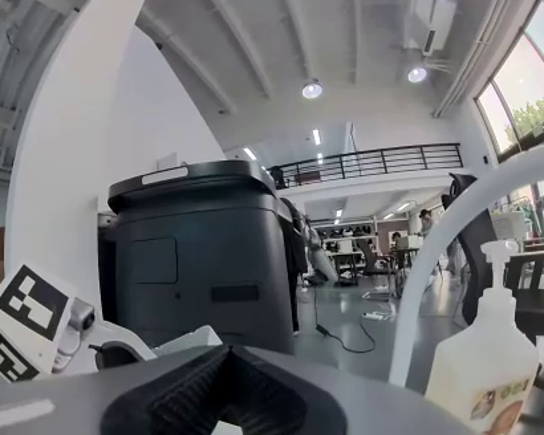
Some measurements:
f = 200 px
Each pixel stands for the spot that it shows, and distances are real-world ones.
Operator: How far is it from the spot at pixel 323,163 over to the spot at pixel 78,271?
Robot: 6199 millimeters
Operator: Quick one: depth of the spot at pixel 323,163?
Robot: 5967 millimeters
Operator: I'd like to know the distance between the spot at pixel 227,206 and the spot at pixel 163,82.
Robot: 2759 millimeters
